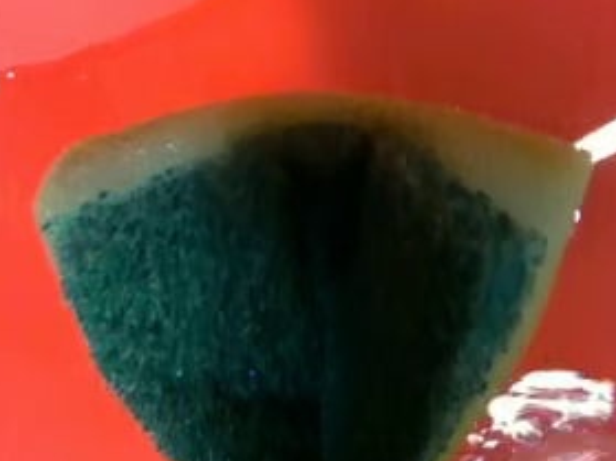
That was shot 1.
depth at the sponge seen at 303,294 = 3.1 inches
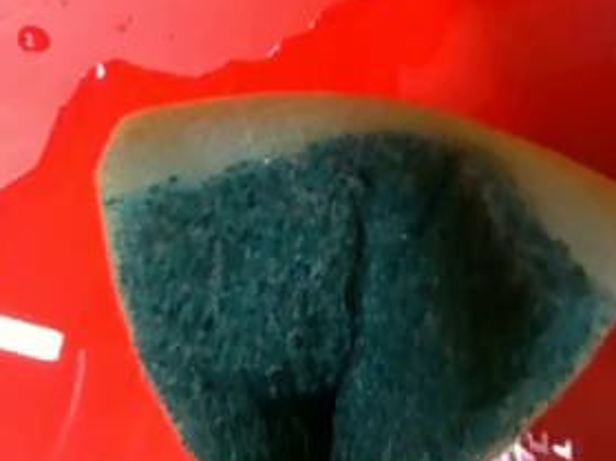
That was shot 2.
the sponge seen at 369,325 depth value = 3.0 inches
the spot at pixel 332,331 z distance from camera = 3.0 inches
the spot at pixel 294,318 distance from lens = 3.0 inches
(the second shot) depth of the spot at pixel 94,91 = 6.0 inches
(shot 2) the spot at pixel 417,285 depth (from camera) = 3.1 inches
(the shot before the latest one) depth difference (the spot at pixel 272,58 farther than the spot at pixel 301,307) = 2.2 inches
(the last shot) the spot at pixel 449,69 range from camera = 5.9 inches
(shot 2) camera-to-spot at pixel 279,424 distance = 3.0 inches
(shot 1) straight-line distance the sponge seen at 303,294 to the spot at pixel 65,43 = 2.9 inches
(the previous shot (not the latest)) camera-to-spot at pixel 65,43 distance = 5.0 inches
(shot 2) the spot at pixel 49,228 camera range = 6.4 inches
